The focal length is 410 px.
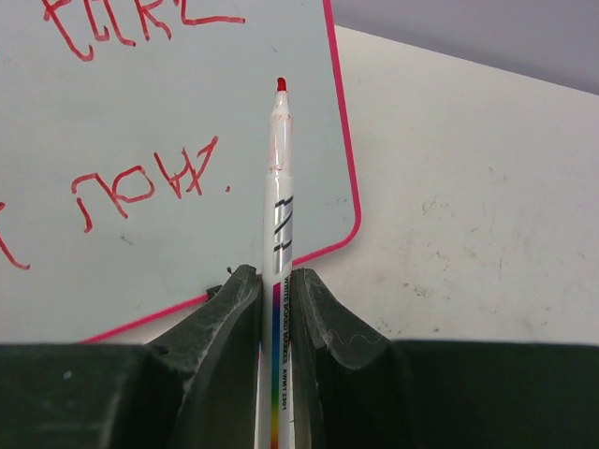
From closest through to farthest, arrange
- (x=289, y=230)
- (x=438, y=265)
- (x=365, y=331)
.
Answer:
1. (x=365, y=331)
2. (x=289, y=230)
3. (x=438, y=265)

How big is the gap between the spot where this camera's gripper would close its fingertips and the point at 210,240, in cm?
16.9

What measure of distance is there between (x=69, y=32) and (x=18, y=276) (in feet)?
0.53

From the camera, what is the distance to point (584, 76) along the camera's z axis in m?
0.51

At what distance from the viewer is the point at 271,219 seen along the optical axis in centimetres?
13.4

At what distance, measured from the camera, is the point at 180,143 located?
274mm

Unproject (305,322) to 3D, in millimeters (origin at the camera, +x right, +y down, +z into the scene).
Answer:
(1, 22, 91)

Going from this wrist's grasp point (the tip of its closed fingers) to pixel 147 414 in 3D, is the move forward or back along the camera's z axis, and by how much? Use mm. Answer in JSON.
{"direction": "back", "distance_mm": 114}

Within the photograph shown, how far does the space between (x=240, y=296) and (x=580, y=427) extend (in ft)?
0.28

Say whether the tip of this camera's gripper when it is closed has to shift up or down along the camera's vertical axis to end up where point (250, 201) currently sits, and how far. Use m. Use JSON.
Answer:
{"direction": "up", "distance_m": 0.035}

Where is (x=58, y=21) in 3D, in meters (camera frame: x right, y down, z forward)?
(-0.138, -0.116, 0.224)

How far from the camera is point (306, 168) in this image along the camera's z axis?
316mm

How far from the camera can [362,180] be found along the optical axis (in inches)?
16.67

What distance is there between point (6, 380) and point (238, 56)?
269 mm

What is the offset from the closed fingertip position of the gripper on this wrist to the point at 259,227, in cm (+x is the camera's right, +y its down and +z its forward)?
(-2.2, -1.5, 17.0)

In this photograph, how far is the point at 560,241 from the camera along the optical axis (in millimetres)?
412

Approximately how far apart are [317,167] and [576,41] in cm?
38.3

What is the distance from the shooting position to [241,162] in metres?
0.29

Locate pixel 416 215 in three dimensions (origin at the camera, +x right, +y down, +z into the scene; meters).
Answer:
(0.116, -0.009, 0.409)

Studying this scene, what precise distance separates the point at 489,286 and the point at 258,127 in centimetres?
25.8

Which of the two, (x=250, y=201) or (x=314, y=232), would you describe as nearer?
(x=250, y=201)

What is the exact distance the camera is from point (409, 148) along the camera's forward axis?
45.0 centimetres

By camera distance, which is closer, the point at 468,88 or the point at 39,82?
the point at 39,82

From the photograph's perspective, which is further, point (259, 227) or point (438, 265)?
point (438, 265)

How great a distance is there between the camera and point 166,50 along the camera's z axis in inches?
9.85

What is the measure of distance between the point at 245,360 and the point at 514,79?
560mm

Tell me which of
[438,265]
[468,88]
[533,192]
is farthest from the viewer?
[468,88]
